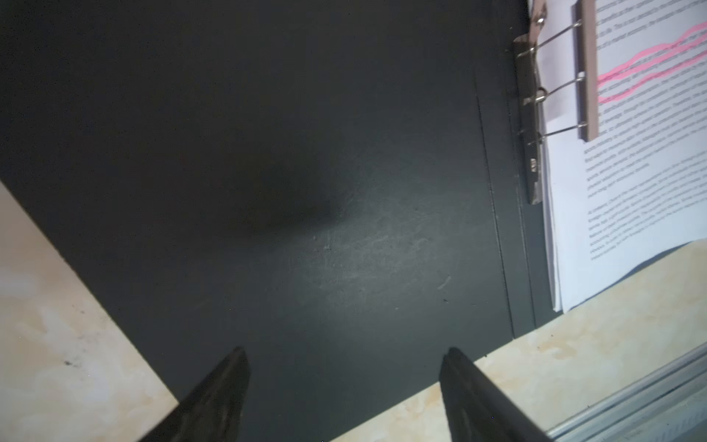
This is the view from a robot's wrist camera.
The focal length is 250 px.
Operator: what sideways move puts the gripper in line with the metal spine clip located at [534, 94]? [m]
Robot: My estimate is 0.115 m to the right.
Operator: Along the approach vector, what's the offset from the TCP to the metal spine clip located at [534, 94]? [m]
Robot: Still 0.101 m.
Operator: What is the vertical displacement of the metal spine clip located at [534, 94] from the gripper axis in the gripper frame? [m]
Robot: Approximately 0.085 m up.
